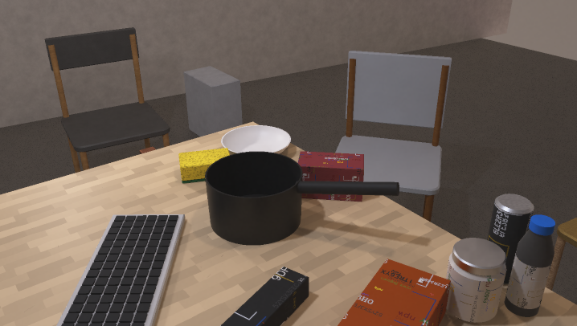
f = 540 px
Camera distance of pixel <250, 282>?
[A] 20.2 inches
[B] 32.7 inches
B
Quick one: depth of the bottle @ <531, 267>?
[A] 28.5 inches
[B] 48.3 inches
A
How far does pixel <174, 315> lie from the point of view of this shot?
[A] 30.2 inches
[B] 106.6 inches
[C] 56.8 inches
A
